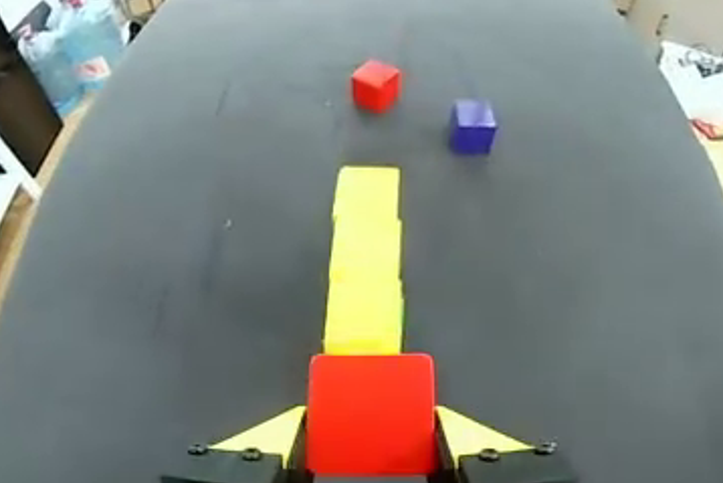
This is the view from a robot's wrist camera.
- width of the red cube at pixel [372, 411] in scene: 0.032 metres
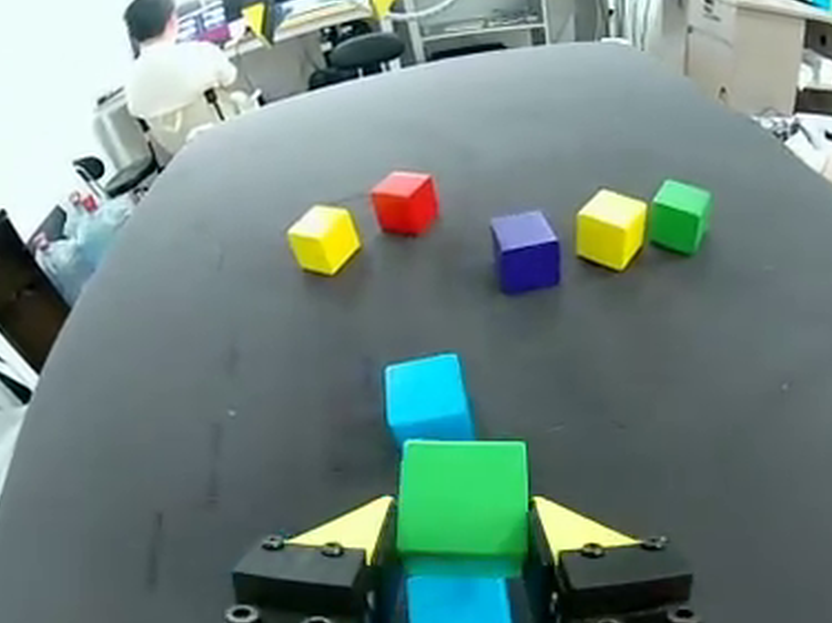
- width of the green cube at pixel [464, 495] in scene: 0.031 metres
